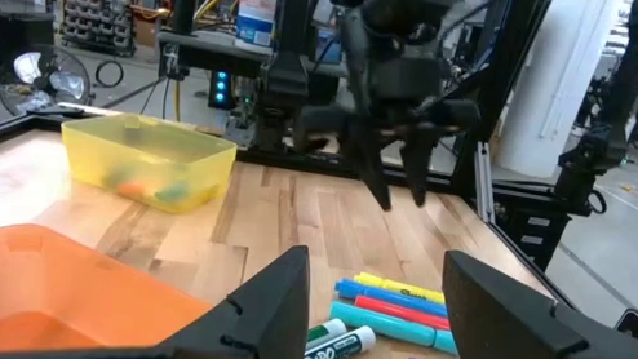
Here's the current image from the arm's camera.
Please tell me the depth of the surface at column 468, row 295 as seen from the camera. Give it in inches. Around 3.4 inches.
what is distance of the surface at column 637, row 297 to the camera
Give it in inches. It's about 89.0 inches away.
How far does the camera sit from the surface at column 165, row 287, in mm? That's 272 millimeters.
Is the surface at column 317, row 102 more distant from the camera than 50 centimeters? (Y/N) Y.
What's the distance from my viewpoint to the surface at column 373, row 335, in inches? About 13.4 inches from the camera.
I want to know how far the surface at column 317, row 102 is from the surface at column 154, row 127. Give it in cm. Approximately 47.9 centimeters.
